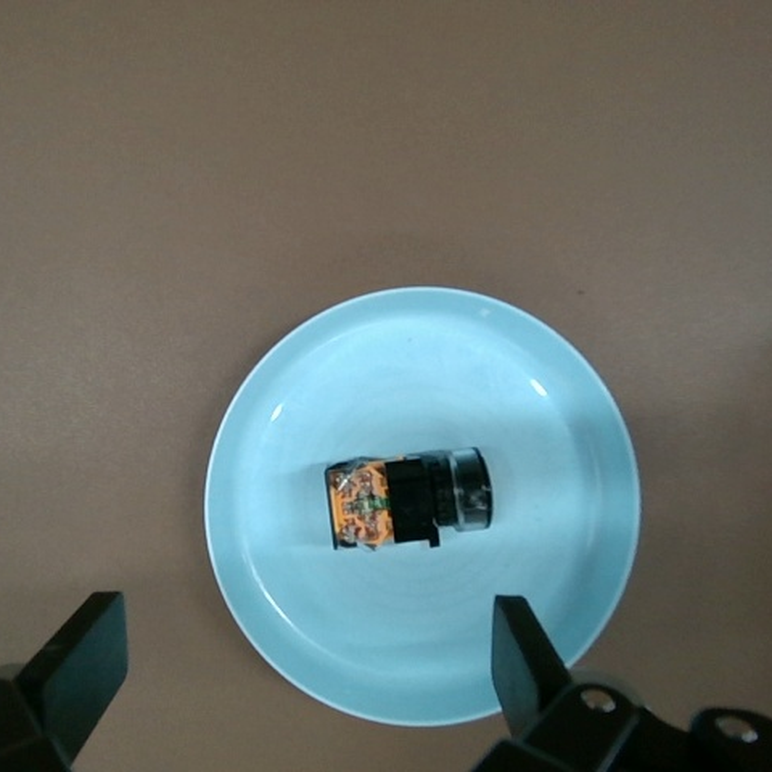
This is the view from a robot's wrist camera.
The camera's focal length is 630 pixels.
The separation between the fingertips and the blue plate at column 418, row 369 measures one hundred forty-four millimetres.
